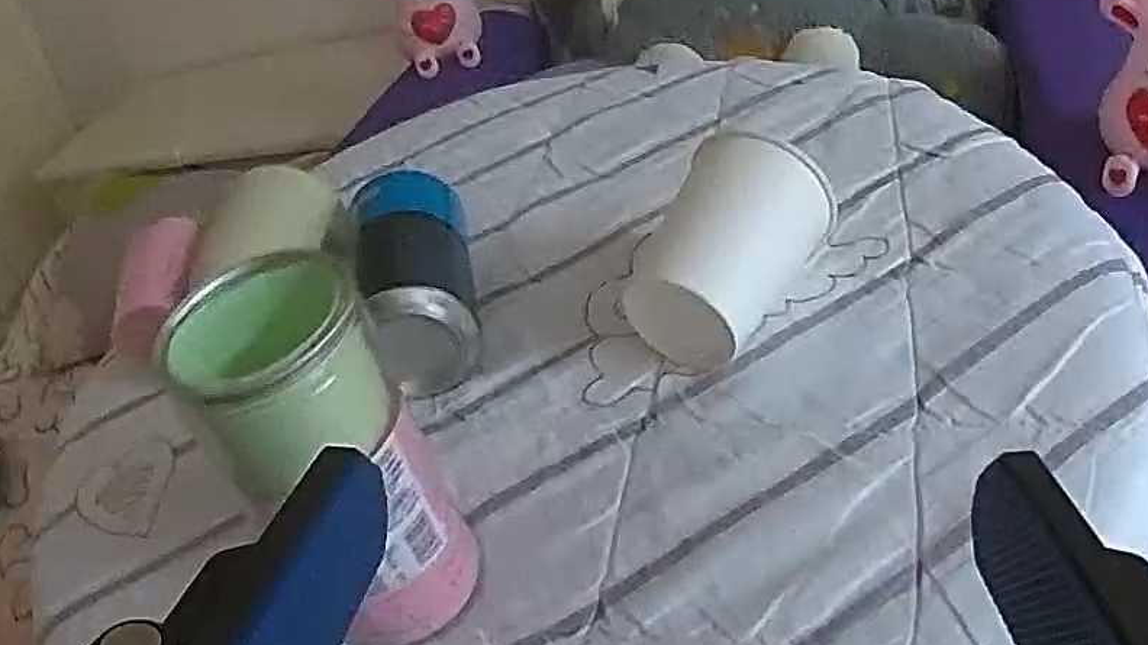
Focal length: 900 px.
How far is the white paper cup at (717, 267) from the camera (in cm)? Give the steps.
Actual size ≈ 10.5 cm
Edges: (665, 358), (788, 146)
Apparent size = √((788 - 665)² + (358 - 146)²) = 245 px
Distance = focal length · actual size / apparent size = 900 · 10.5 / 245 = 38.6 cm
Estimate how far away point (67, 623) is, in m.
0.298
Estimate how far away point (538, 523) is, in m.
0.321
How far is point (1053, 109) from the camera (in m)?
0.765
